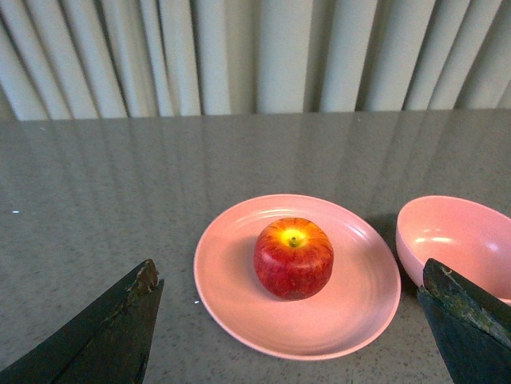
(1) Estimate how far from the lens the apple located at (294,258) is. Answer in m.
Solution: About 0.258m
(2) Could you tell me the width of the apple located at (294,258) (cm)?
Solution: About 6.7cm
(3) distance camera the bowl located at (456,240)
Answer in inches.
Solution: About 14.0in
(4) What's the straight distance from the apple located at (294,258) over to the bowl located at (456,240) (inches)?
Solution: About 8.6in
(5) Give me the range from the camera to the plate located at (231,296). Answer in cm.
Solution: About 29.7cm
